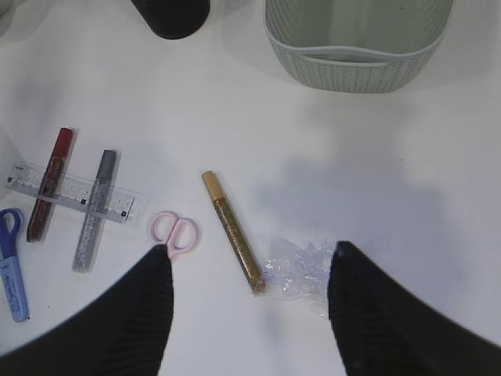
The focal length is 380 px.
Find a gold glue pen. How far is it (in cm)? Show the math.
Location: (232, 232)
Endpoints: (206, 171), (262, 292)
Apparent size = √((262 - 206)² + (292 - 171)²) = 133 px
Actual size ≈ 13.0 cm
Depth = focal length × actual size / apparent size = 380 × 13.0 / 133 = 37.1 cm
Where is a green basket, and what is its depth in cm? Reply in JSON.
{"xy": [357, 35], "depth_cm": 40.2}
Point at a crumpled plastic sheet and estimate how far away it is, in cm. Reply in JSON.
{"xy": [300, 270], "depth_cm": 35.4}
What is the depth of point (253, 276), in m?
0.350
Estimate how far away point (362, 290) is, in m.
0.090
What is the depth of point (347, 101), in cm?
39.0
